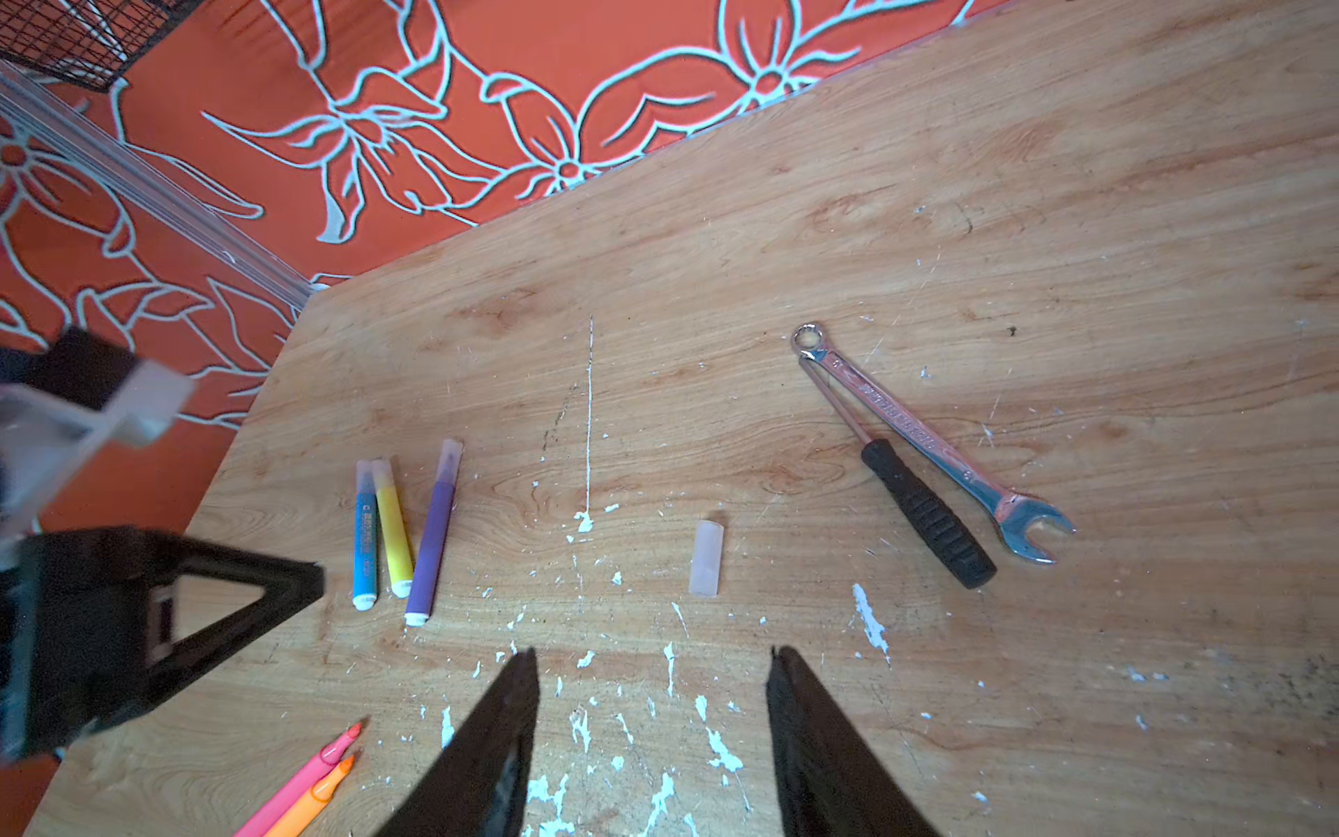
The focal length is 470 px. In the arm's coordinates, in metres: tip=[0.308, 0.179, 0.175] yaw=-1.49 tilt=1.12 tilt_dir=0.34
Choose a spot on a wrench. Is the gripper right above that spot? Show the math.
Wrench: at (1015, 510)
Spot straight below the gripper: (810, 709)
Offset right in the picture ≈ 0.104 m
Offset up in the picture ≈ 0.069 m
Picture right, in the arm's axes = (cos(yaw), sin(yaw)) = (cos(-1.49), sin(-1.49)) = (0.081, -0.997)
Picture up, in the arm's axes = (-sin(yaw), cos(yaw)) = (0.997, 0.081)
Move = offset right · picture right + offset up · picture up = 0.104 · (0.081, -0.997) + 0.069 · (0.997, 0.081) = (0.077, -0.098) m
Target = tip + move = (0.308, 0.179) + (0.077, -0.098) = (0.385, 0.081) m
Distance to move = √(0.077² + (-0.098)²) = 0.125 m
Lined up (within 0.02 m)? 0.125 ≥ 0.02, so no
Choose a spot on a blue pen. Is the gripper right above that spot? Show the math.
Blue pen: at (365, 503)
Spot straight below the gripper: (810, 709)
Offset right in the picture ≈ -0.346 m
Offset up in the picture ≈ 0.150 m
Picture right, in the arm's axes = (cos(yaw), sin(yaw)) = (cos(-1.49), sin(-1.49)) = (0.081, -0.997)
Picture up, in the arm's axes = (-sin(yaw), cos(yaw)) = (0.997, 0.081)
Move = offset right · picture right + offset up · picture up = -0.346 · (0.081, -0.997) + 0.150 · (0.997, 0.081) = (0.122, 0.357) m
Target = tip + move = (0.308, 0.179) + (0.122, 0.357) = (0.430, 0.536) m
Distance to move = √(0.122² + 0.357²) = 0.377 m
Lined up (within 0.02 m)? 0.377 ≥ 0.02, so no
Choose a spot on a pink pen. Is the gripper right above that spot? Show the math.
Pink pen: at (323, 762)
Spot straight below the gripper: (810, 709)
Offset right in the picture ≈ -0.311 m
Offset up in the picture ≈ -0.021 m
Picture right, in the arm's axes = (cos(yaw), sin(yaw)) = (cos(-1.49), sin(-1.49)) = (0.081, -0.997)
Picture up, in the arm's axes = (-sin(yaw), cos(yaw)) = (0.997, 0.081)
Move = offset right · picture right + offset up · picture up = -0.311 · (0.081, -0.997) + (-0.021) · (0.997, 0.081) = (-0.046, 0.308) m
Target = tip + move = (0.308, 0.179) + (-0.046, 0.308) = (0.262, 0.487) m
Distance to move = √((-0.046)² + 0.308²) = 0.311 m
Lined up (within 0.02 m)? 0.311 ≥ 0.02, so no
